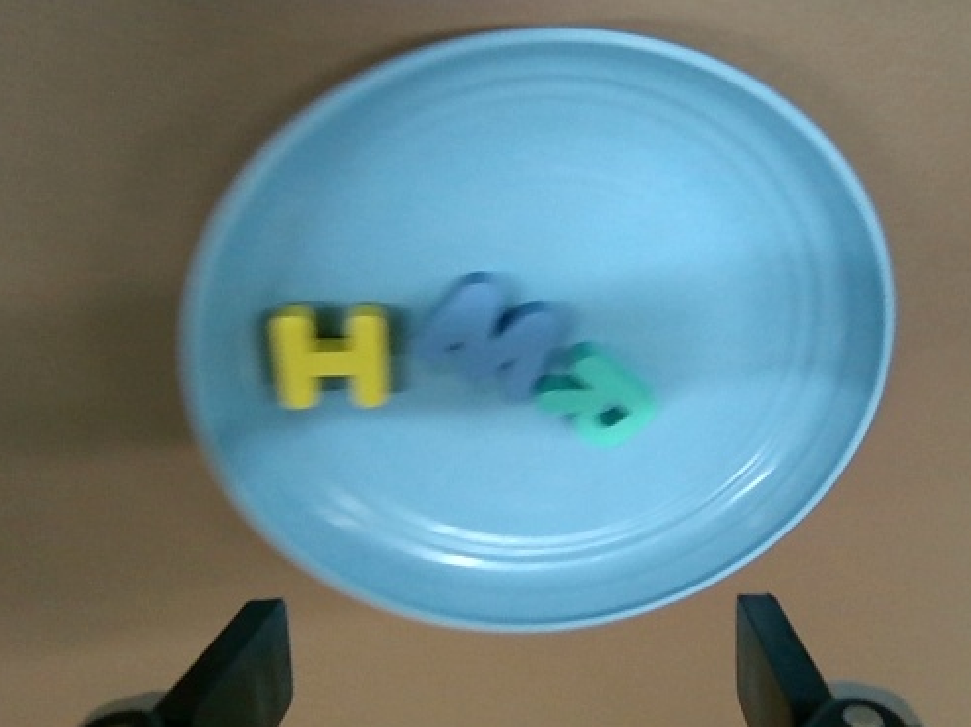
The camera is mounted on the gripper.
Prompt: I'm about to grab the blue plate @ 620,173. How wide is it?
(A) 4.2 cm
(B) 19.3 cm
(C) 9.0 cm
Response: B

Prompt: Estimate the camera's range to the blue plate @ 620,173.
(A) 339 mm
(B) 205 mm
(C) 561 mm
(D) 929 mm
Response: B

